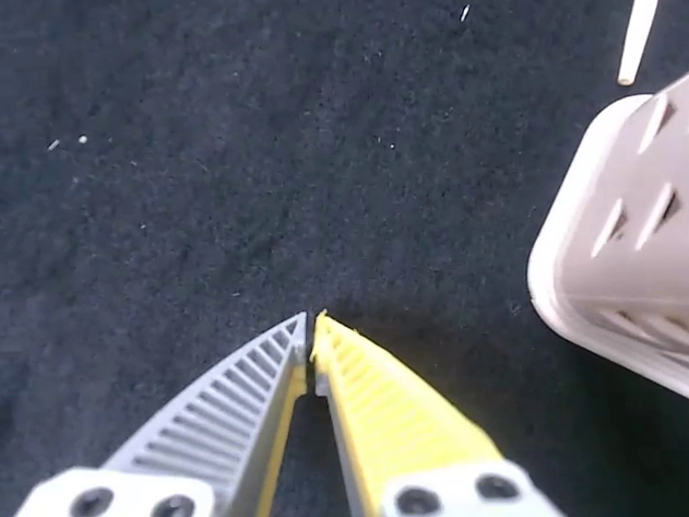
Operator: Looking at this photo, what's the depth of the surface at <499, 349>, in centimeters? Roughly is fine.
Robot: It's roughly 14 centimeters from the lens.
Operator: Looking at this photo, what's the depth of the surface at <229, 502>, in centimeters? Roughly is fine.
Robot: It's roughly 8 centimeters from the lens.
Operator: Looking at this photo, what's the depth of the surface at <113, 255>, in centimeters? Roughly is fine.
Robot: It's roughly 14 centimeters from the lens.
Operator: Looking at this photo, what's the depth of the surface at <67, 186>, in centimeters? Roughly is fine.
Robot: It's roughly 14 centimeters from the lens.
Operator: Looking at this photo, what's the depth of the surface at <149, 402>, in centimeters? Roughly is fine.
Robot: It's roughly 13 centimeters from the lens.
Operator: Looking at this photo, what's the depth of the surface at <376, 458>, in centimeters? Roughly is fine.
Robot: It's roughly 9 centimeters from the lens.
